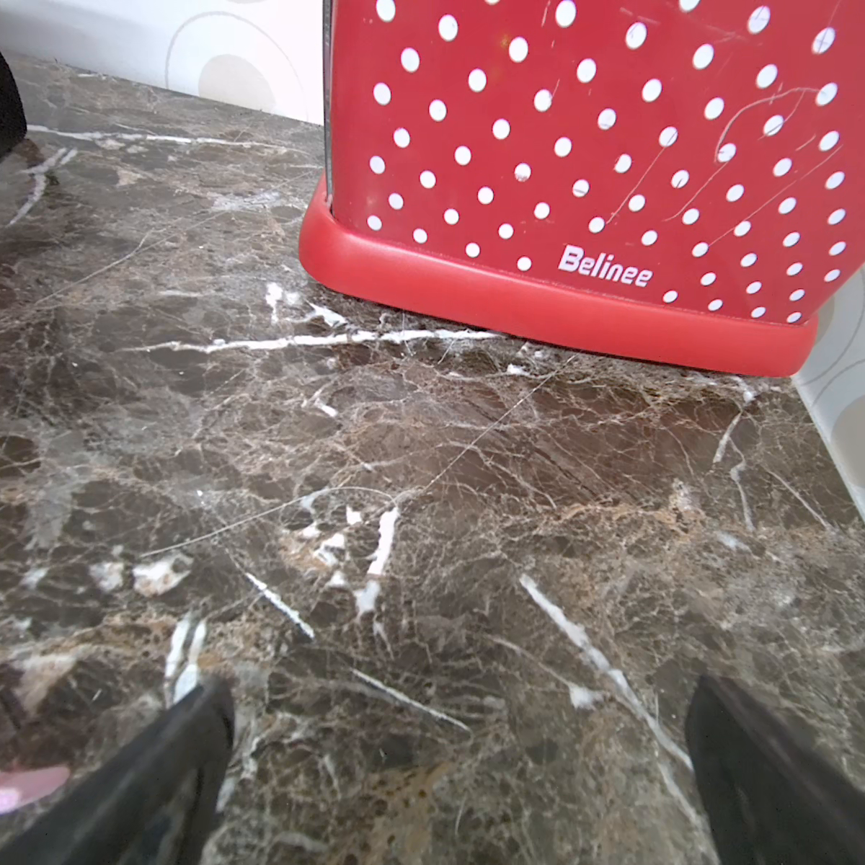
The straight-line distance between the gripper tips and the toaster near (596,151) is 18 cm.
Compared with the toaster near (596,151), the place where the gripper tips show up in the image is lower.
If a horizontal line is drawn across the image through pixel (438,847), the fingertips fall above it.
